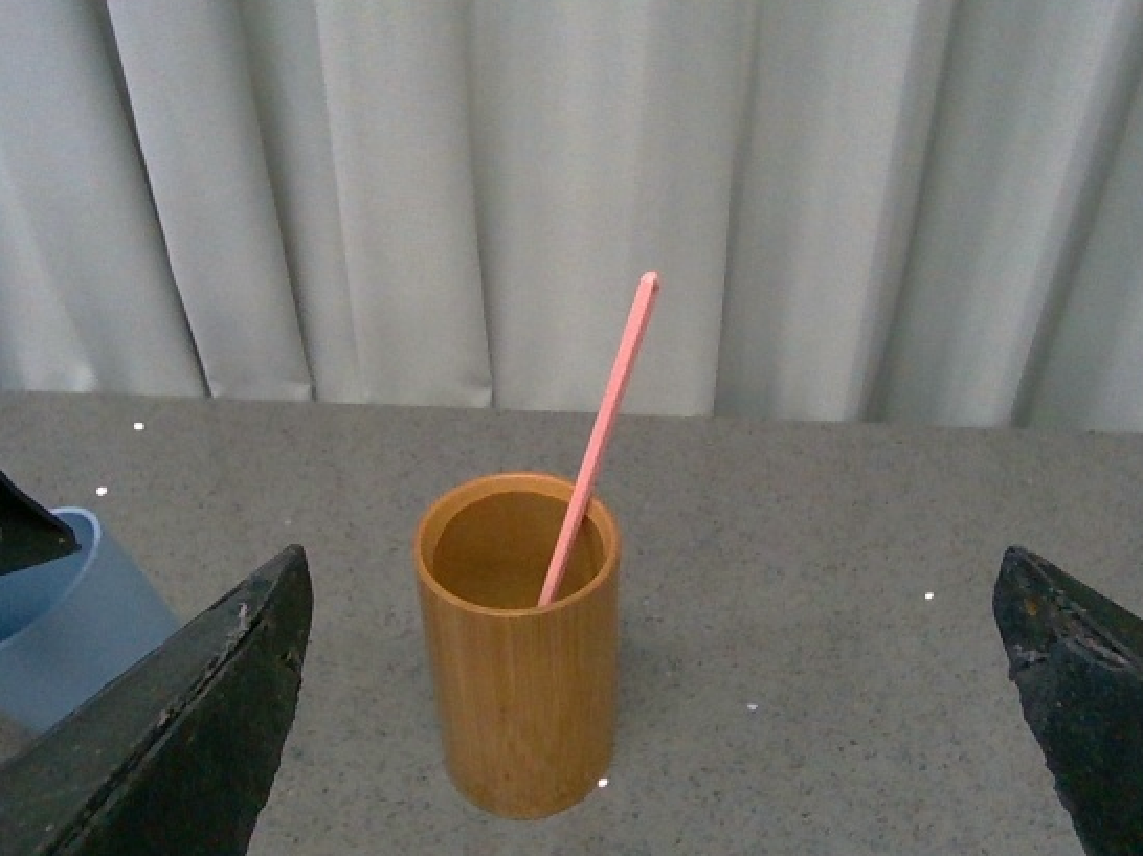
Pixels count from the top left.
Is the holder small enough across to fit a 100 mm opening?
yes

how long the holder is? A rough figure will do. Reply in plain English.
The longest side of the holder is approximately 146 mm.

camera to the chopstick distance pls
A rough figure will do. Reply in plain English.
The image puts the chopstick at a depth of 338 mm.

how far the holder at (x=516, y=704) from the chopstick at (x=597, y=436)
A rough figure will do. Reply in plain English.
The actual distance between the holder and the chopstick is close to 108 mm.

